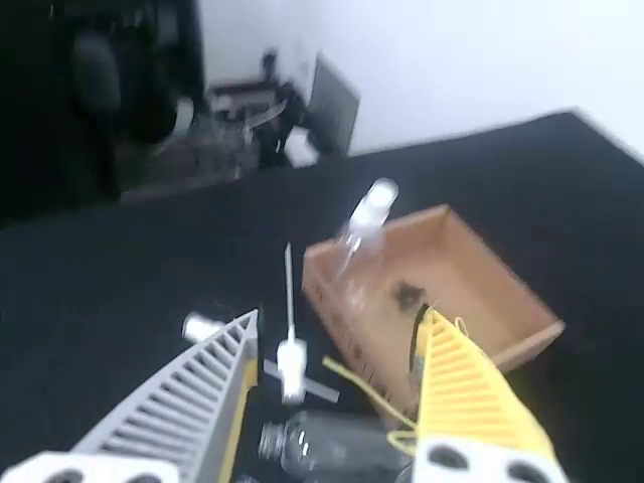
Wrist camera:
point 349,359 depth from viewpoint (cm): 38
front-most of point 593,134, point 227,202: point 227,202
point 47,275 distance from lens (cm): 40
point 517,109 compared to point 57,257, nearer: point 57,257
